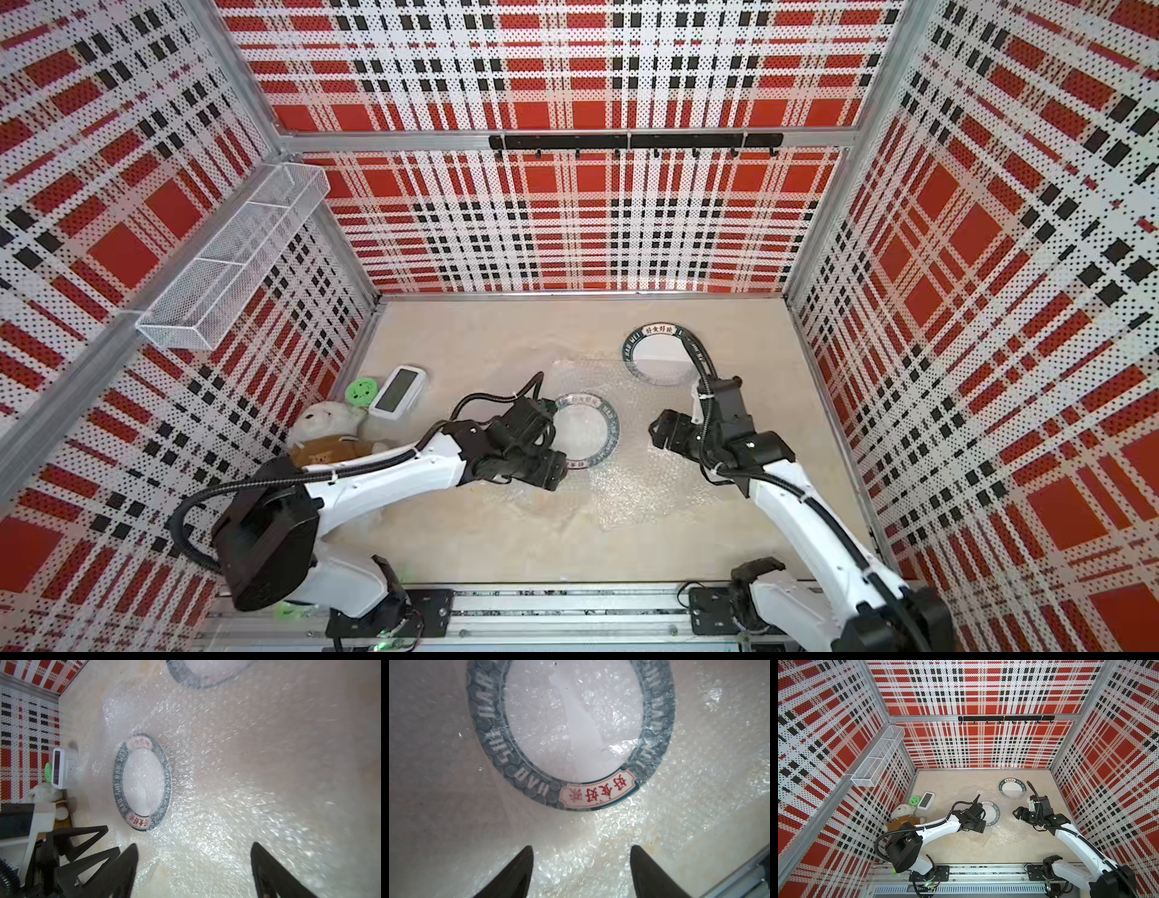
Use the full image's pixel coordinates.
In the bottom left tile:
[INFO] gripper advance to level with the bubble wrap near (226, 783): 0.117 m
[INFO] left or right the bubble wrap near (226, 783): right
